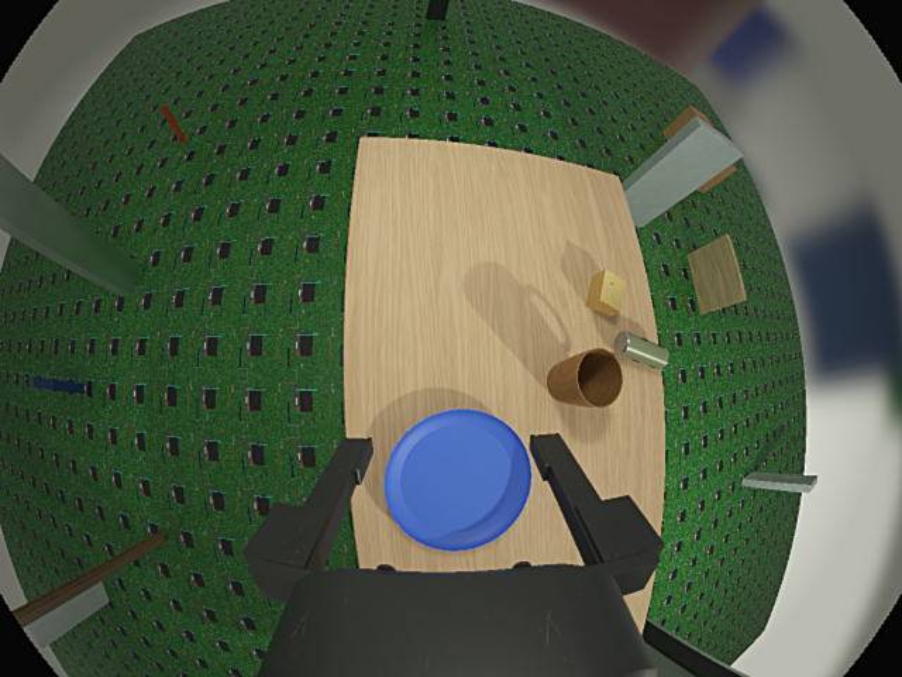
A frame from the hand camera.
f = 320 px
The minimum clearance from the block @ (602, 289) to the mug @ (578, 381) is 4 in.
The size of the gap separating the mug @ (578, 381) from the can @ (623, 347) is 3 in.
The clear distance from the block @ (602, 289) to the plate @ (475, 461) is 12 in.
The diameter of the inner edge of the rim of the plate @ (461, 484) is 10 in.
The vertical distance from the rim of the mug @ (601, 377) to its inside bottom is 4 in.
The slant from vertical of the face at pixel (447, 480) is 90 deg.
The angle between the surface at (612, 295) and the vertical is 90 deg.
